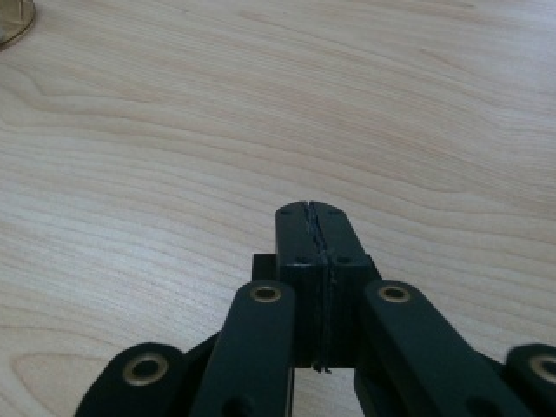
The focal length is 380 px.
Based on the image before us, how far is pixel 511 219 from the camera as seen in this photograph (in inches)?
6.40

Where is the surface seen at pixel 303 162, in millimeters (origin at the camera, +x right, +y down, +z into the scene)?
(12, -22, 180)

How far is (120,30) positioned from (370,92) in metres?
0.161

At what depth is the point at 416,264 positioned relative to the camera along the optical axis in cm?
15.2

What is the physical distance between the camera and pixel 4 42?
226mm

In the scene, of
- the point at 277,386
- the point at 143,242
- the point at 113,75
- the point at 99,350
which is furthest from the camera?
the point at 113,75

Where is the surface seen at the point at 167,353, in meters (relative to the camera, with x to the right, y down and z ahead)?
(-0.018, 0.023, 0.060)

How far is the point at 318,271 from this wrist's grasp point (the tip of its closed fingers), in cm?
3.0

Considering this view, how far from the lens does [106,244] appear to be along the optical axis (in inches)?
6.22

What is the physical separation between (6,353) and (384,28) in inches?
9.96

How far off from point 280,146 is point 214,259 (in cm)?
6.6

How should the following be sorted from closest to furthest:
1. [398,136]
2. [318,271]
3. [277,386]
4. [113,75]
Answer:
[277,386] < [318,271] < [398,136] < [113,75]

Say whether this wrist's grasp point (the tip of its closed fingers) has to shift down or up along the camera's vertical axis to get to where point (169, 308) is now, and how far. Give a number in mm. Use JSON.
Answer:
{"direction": "down", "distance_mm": 32}

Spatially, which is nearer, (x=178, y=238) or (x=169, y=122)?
(x=178, y=238)

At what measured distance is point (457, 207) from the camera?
0.544 feet

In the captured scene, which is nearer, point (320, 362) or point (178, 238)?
point (320, 362)

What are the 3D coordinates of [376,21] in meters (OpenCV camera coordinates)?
(0.062, -0.118, 0.237)

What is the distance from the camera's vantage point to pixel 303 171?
177mm

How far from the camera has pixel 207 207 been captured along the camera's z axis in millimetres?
167

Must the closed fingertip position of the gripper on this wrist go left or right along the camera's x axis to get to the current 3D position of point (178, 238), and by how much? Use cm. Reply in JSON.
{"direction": "left", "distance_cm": 5.0}

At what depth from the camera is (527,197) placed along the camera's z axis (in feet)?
0.553

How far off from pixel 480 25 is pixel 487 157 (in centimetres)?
10.9

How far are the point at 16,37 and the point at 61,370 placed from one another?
208 millimetres

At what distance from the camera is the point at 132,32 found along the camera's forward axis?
0.770 ft

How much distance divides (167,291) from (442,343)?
0.367 ft

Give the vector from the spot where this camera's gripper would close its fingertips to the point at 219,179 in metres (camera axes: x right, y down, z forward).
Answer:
(-0.035, -0.020, 0.063)

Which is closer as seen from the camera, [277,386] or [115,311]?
[277,386]
